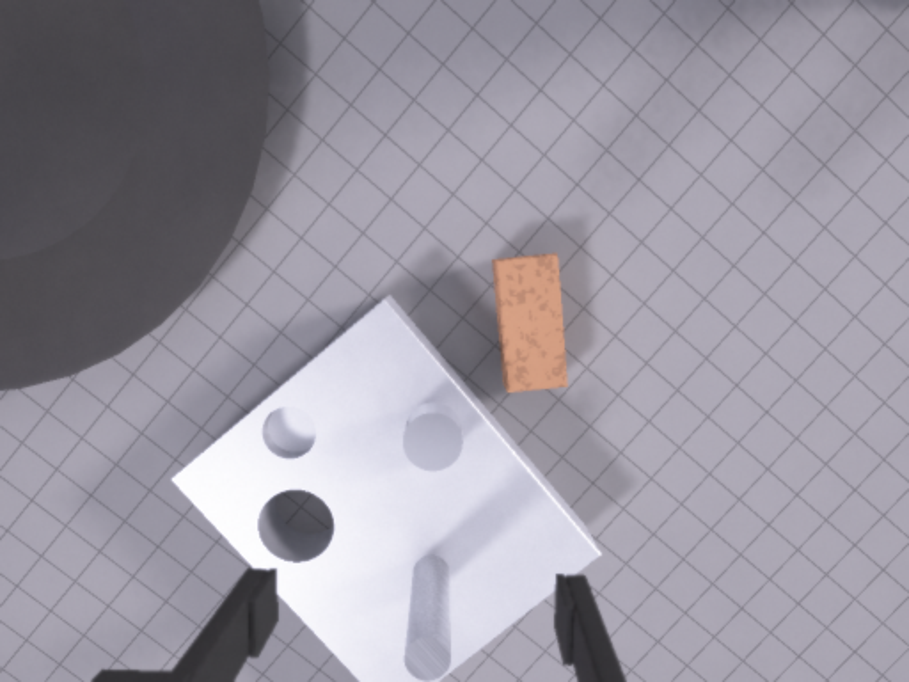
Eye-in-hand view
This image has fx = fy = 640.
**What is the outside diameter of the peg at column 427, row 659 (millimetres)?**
15

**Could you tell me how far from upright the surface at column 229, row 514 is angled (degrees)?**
90

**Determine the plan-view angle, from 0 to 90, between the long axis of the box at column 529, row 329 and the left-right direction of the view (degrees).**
84

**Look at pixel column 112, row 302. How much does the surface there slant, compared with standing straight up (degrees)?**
77

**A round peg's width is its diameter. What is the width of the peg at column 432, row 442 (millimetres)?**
23

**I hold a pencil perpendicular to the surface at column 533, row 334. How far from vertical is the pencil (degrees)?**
0

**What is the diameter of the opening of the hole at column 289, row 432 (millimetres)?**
22

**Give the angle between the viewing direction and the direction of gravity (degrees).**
7

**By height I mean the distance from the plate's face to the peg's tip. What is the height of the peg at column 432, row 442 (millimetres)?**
17

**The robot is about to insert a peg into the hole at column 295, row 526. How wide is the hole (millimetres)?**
31

